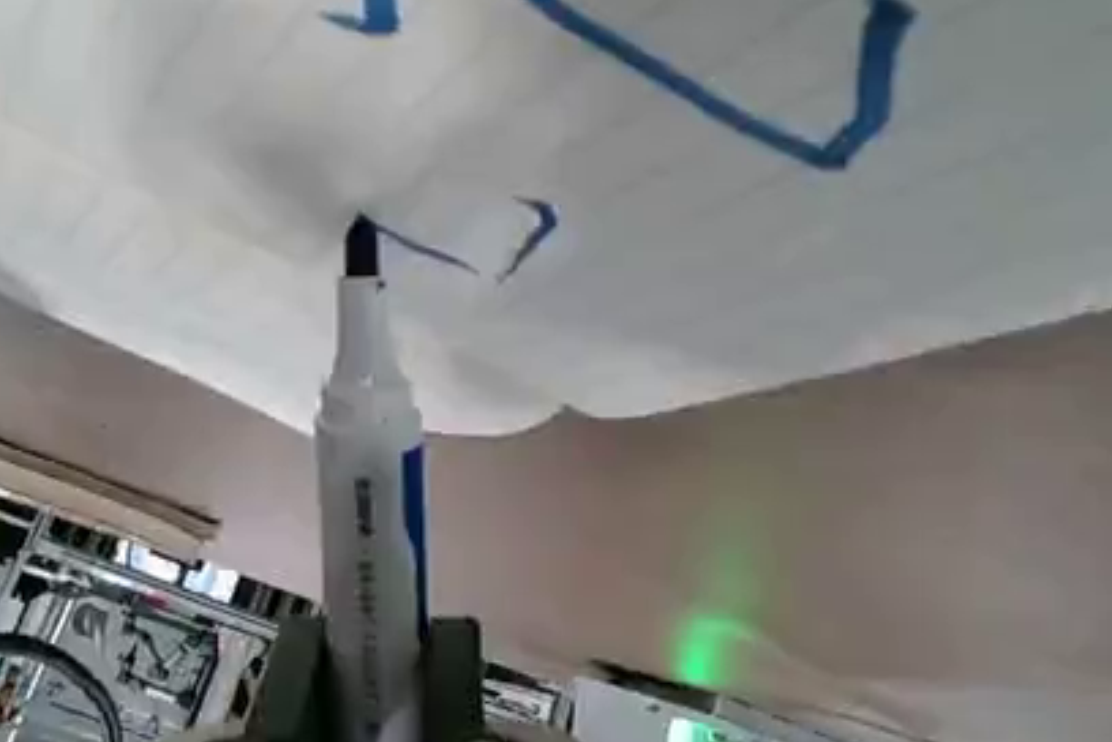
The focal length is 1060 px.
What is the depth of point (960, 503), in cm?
19.9
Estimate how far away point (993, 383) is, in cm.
14.6
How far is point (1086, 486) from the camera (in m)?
0.171
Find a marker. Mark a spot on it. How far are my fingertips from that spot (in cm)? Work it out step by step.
Where the fingertips would meet: at (387, 661), depth ≈ 15.6 cm
Marker: at (372, 424), depth ≈ 13.2 cm
Ahead = object depth - fingertip depth = 13.2 - 15.6 = -2.4 cm
Right of the fingertips ≈ -0.1 cm
Down from the fingertips ≈ -3.8 cm
Total distance = √(ahead² + right² + down²) = √((-2.4)² + (-0.1)² + (-3.8)²) = 4.5 cm
